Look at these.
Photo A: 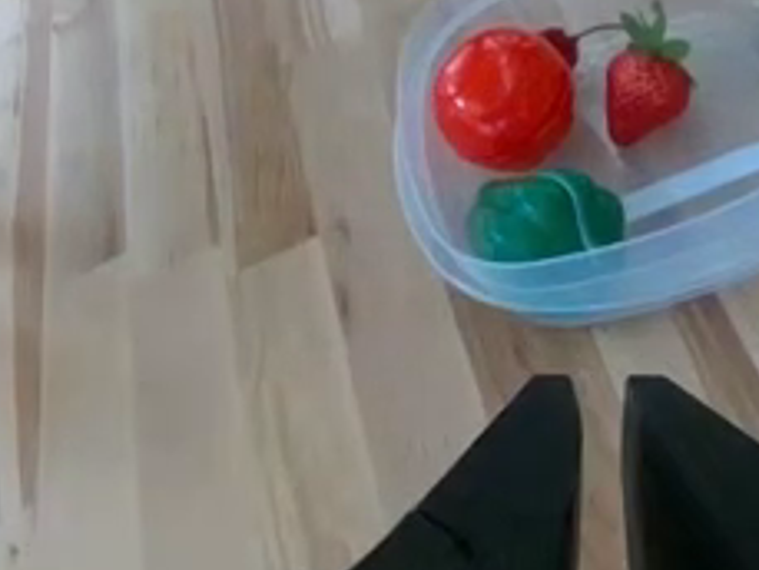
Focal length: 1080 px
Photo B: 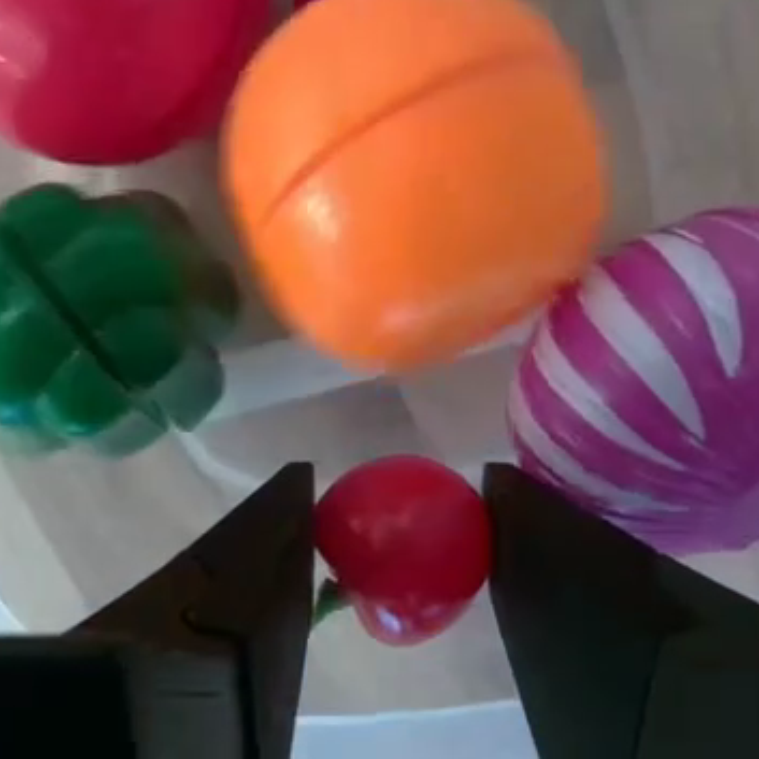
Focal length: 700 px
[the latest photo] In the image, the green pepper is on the left.
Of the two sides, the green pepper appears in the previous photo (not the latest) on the right.
